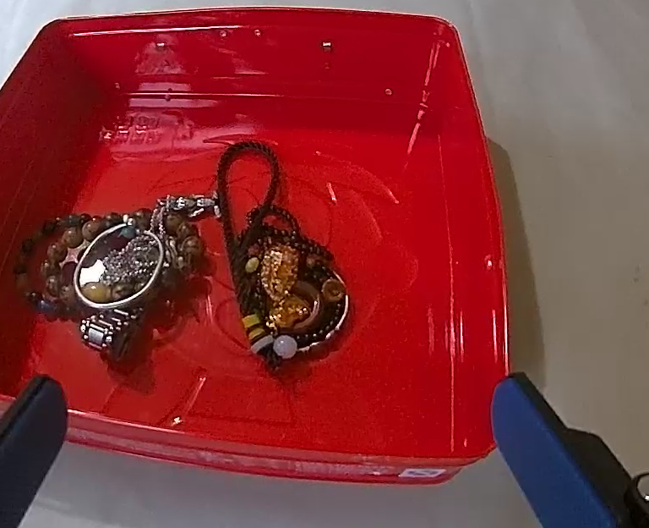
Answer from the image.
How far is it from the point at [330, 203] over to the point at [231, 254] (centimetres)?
6.3
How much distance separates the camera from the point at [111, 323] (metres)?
0.217
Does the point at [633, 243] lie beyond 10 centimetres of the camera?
Yes
